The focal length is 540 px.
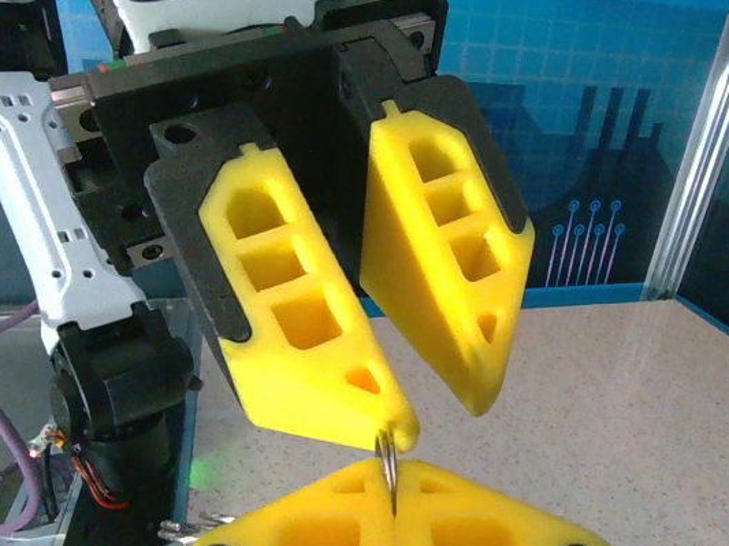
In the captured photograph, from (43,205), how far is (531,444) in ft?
1.487

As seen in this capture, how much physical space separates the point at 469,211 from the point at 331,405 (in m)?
0.051

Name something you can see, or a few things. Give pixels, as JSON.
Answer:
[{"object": "keyring", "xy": [389, 465]}]

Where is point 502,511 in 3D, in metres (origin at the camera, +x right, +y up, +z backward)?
(0.018, -0.032, -0.070)

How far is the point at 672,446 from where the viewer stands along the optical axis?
51.0 centimetres

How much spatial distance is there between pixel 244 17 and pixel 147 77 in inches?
1.39

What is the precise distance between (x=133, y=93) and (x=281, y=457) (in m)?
0.419

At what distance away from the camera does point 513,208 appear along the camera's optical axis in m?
0.113

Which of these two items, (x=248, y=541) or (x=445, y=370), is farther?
(x=445, y=370)

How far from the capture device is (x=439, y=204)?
11.4cm

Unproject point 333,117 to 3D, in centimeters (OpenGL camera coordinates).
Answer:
(-0.8, 3.9, -13.4)

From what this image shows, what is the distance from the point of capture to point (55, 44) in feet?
1.319

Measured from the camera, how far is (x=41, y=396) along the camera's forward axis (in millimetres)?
536

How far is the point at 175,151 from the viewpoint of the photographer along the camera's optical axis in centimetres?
10.6

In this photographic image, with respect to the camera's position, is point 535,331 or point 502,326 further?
point 535,331

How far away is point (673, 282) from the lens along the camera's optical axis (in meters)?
0.864

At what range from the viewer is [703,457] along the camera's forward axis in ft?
1.634

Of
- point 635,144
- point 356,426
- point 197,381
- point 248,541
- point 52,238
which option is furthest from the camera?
point 635,144
